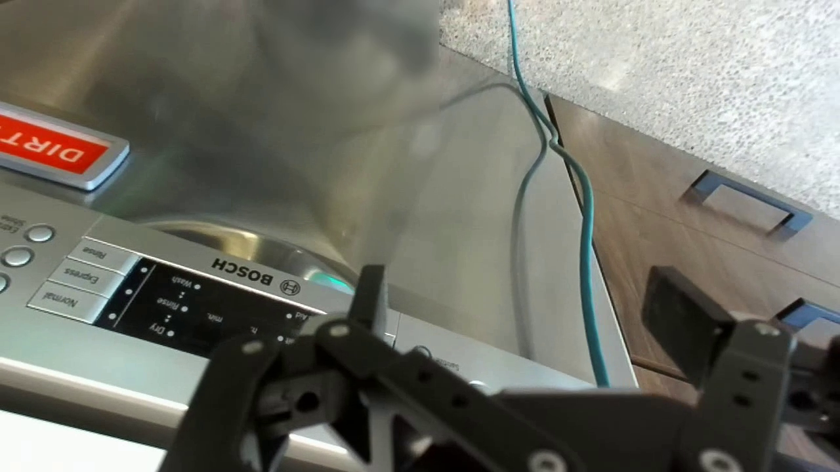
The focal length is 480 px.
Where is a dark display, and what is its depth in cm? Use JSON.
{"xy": [196, 307], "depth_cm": 25.9}
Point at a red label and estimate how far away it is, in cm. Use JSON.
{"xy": [49, 149], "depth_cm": 30.4}
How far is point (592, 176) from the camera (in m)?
0.66
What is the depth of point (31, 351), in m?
0.22
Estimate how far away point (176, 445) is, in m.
0.08
